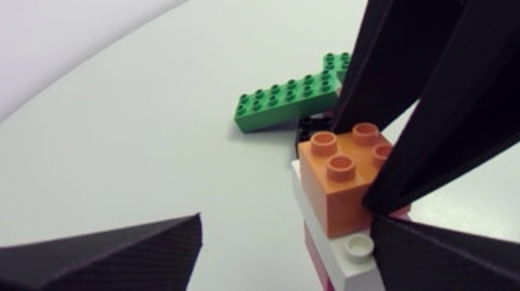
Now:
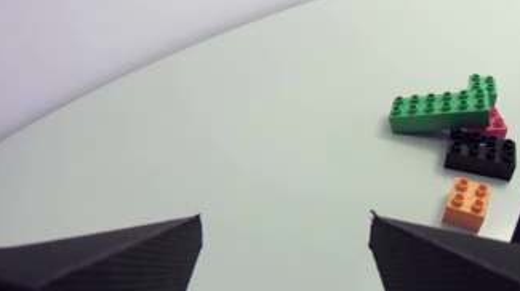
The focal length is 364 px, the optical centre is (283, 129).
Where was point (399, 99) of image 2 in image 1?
[243, 98]
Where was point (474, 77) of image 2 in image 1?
[328, 57]
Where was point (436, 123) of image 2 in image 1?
[283, 115]
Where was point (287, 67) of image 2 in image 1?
[143, 83]
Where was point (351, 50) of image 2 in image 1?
[205, 52]
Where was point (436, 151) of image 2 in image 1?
[285, 144]
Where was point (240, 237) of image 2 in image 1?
hidden
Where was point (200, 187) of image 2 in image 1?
[67, 223]
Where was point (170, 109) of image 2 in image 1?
[39, 148]
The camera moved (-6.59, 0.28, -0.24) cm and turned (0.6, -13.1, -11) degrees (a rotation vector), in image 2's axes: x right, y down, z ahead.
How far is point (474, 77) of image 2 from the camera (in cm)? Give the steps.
In image 1: (328, 57)
Lens distortion: too large to triangulate
Estimated depth ≈ 35.1 cm
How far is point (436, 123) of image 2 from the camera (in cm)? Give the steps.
In image 1: (283, 115)
Lens distortion: too large to triangulate
Estimated depth ≈ 31.0 cm
